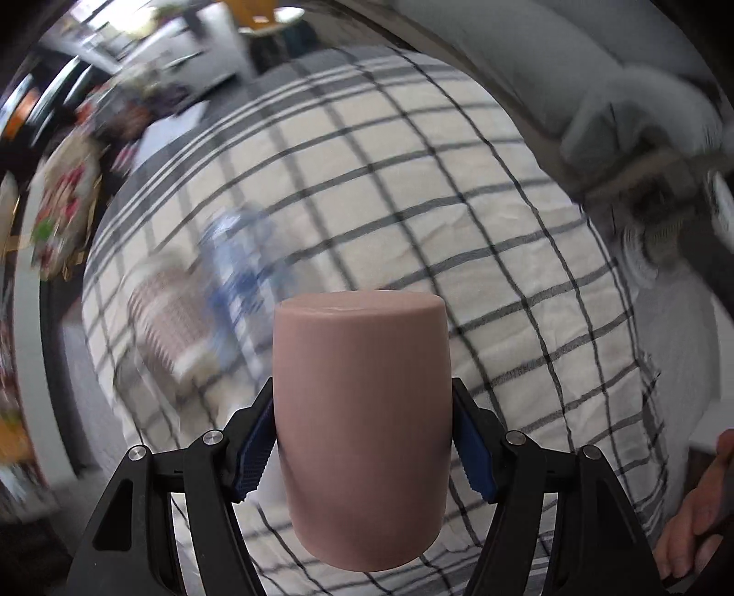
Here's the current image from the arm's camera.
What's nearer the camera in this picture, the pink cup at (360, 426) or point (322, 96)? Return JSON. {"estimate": "pink cup at (360, 426)"}
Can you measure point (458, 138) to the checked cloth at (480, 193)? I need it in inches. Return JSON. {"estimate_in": 2.6}
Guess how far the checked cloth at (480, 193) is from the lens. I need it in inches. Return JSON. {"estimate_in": 8.7}
